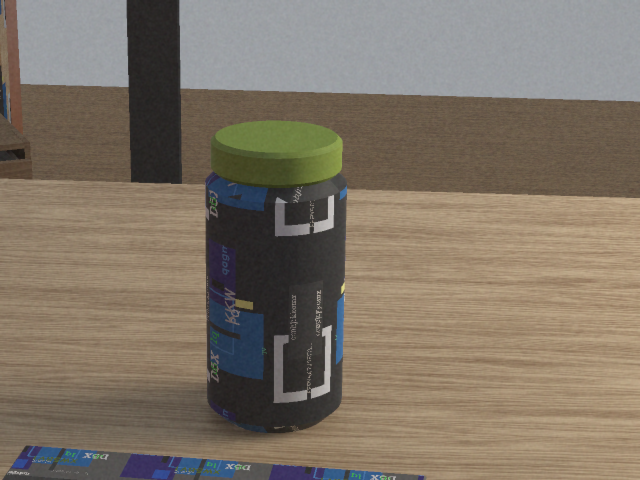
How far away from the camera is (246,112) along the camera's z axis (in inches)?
184.64

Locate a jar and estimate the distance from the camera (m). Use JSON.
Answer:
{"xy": [275, 274], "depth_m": 0.597}

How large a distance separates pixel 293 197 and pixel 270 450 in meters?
0.110

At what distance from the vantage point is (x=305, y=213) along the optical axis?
1.940 ft

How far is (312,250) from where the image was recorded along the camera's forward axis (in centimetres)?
59.8

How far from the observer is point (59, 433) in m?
0.624

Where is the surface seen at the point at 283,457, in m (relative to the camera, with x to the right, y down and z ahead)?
(-0.015, 0.091, 0.607)

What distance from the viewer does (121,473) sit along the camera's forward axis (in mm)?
514

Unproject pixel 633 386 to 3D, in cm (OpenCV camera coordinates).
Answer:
(14.7, 6.9, 68.0)

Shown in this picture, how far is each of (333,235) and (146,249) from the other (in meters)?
0.266

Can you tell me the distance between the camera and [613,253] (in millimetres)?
856

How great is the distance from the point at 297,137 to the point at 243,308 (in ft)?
0.247

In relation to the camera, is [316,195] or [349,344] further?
[349,344]

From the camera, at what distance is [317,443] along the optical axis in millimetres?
619

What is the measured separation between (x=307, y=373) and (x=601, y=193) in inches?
133.61

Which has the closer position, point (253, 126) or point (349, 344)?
point (253, 126)

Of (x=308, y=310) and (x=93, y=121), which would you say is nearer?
(x=308, y=310)

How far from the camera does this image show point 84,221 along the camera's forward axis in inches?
35.24
